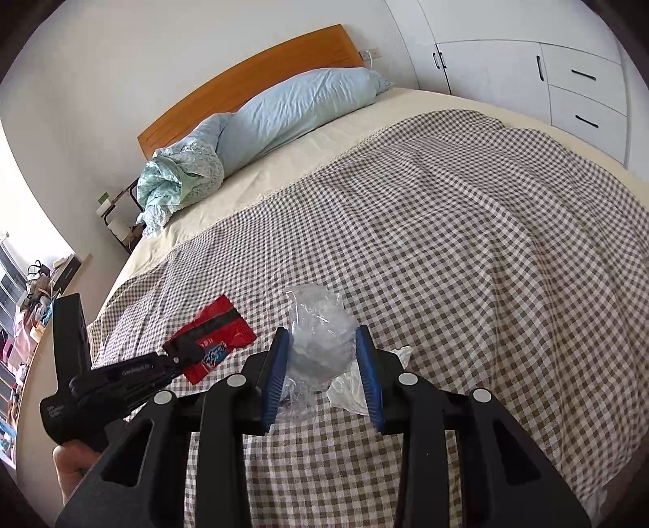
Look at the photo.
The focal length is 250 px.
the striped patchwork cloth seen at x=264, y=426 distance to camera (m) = not in the image
the spot at pixel x=352, y=463 camera distance (m) = 0.170
camera distance the spot at pixel x=422, y=175 minus the spot at pixel x=427, y=347 (m) = 0.191
